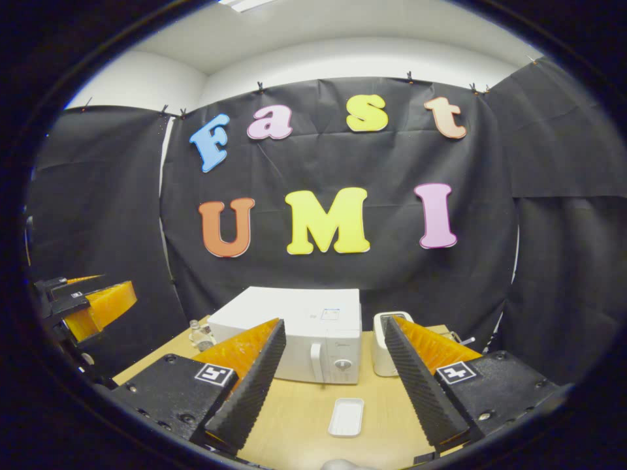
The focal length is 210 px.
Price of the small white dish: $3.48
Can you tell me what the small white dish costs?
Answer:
The small white dish costs $3.48.
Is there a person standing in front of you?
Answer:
No, I don't see a person in front of me.
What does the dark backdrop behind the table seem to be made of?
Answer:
It seems to be made of black fabric.
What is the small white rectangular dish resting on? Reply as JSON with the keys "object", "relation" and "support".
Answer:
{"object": "small white rectangular dish", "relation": "on", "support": "light wooden table"}
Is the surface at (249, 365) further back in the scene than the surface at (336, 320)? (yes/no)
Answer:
no
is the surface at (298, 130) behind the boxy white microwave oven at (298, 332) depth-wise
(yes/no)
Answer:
yes
